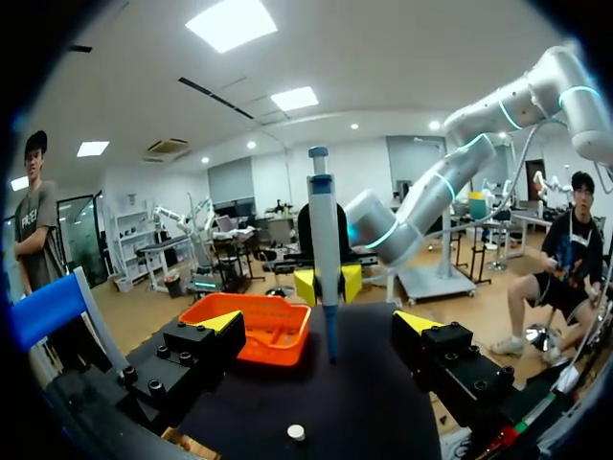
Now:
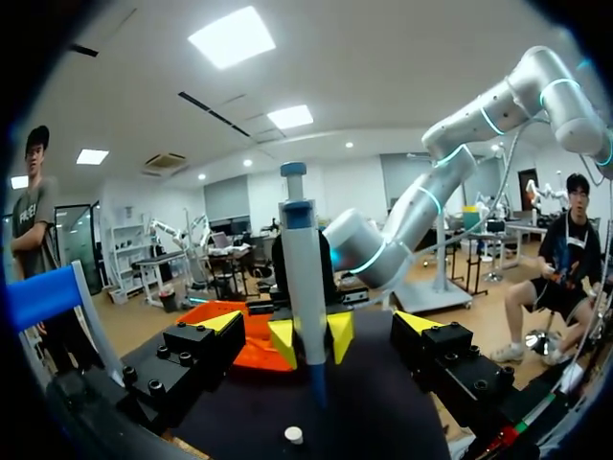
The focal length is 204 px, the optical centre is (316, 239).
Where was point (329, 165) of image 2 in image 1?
[334, 146]
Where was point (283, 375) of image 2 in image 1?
[287, 369]
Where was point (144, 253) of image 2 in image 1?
[148, 239]
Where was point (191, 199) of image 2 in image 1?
[194, 183]
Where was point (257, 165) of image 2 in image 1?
[261, 147]
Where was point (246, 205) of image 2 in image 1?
[251, 187]
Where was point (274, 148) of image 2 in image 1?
[277, 129]
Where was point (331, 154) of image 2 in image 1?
[336, 136]
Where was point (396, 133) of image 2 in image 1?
[402, 116]
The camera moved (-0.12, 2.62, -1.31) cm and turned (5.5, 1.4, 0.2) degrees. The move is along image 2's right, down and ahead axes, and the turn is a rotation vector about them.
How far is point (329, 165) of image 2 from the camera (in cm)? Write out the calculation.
Match in image 1: (334, 146)
Lens distortion: too large to triangulate
Estimated depth ≈ 496.9 cm
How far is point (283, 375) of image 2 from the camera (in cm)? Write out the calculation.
Match in image 1: (287, 369)
Lens distortion: too large to triangulate
Estimated depth ≈ 31.9 cm
